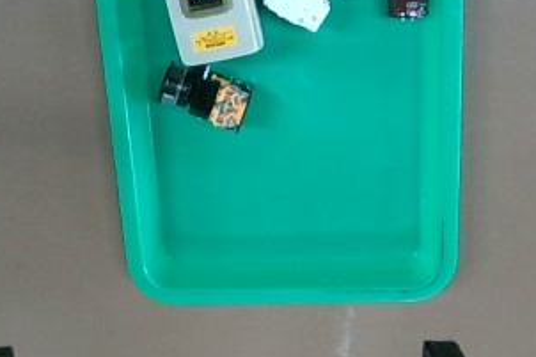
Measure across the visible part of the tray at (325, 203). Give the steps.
True span ≈ 26.3 cm
Edge pixels: (106, 94), (461, 83)
Apparent span = sqrt((461 - 106)^2 + (94 - 83)^2) = 355 px
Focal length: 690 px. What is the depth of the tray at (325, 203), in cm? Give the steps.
Distance = focal length * true span / apparent span = 690 * 26.3 / 355 = 51.1 cm
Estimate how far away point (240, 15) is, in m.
0.48
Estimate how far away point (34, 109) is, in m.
0.56
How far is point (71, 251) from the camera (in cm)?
58.8
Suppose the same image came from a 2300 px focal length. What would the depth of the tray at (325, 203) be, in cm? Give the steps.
Distance = focal length * true span / apparent span = 2300 * 26.3 / 355 = 170.4 cm
